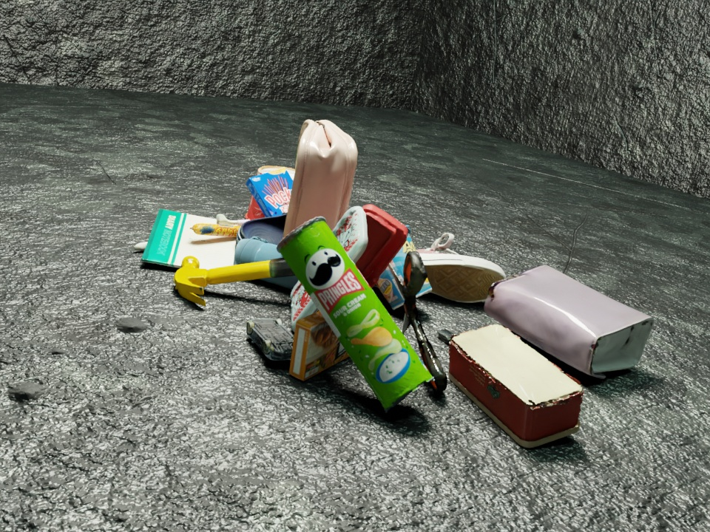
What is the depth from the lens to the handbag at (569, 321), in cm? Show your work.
Edges: (493, 284), (640, 357)
Actual span across the view ≈ 24.7 cm
Span in pixels = √((640 − 493)² + (357 − 284)²) = 164 px
Focal length ≈ 680 px
Depth = focal length × actual span ÷ span in pixels = 680 × 24.7 ÷ 164 = 102.4 cm
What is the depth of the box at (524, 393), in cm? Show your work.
Edges: (460, 333), (571, 434)
Actual span across the view ≈ 18.4 cm
Span in pixels = √((571 − 460)² + (434 − 333)²) = 150 px
Depth = focal length × actual span ÷ span in pixels = 680 × 18.4 ÷ 150 = 83.4 cm
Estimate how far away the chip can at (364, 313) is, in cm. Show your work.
Edges: (296, 227), (409, 393)
Actual span across the view ≈ 23.9 cm
Span in pixels = √((409 − 296)² + (393 − 227)²) = 201 px
Depth = focal length × actual span ÷ span in pixels = 680 × 23.9 ÷ 201 = 80.9 cm
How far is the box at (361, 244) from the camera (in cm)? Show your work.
Edges: (377, 207), (292, 329)
Actual span across the view ≈ 20.3 cm
Span in pixels = √((377 − 292)² + (329 − 207)²) = 149 px
Depth = focal length × actual span ÷ span in pixels = 680 × 20.3 ÷ 149 = 92.6 cm
